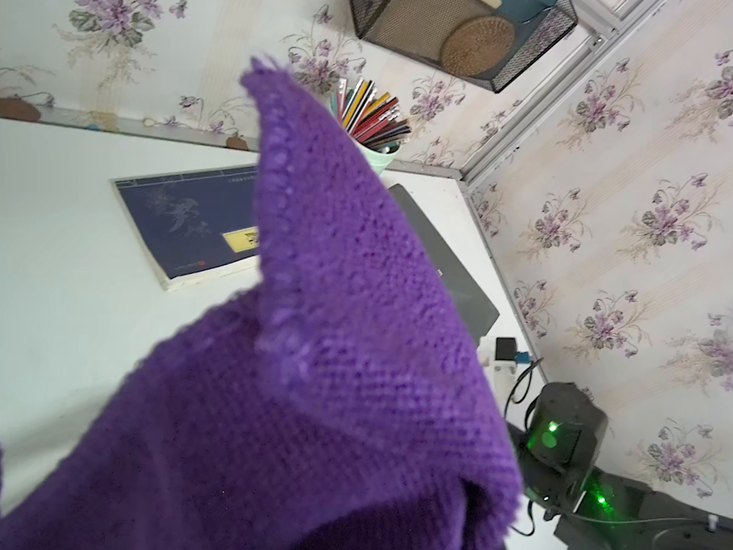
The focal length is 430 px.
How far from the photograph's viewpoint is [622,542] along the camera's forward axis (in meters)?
0.359

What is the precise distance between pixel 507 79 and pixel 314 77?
28.2cm

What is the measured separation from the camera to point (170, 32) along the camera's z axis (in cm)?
52.3

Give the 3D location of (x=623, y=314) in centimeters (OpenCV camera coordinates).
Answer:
(47.5, 6.9, 72.2)

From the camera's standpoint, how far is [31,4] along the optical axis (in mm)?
466

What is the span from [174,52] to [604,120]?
683 millimetres

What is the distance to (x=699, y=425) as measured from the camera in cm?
63.2

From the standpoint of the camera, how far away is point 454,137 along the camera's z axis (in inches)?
33.77

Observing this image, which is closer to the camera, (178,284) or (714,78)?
(178,284)

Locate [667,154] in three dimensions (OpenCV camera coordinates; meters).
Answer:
(0.511, -0.192, 0.644)

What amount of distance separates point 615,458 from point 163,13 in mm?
941

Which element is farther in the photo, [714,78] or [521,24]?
[714,78]

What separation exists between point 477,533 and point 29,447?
443 mm

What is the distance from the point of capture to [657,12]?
0.641 m

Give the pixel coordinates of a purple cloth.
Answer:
(308,416)

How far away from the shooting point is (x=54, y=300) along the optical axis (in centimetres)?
45.8

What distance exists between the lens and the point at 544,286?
854 millimetres

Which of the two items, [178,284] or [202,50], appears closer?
[178,284]
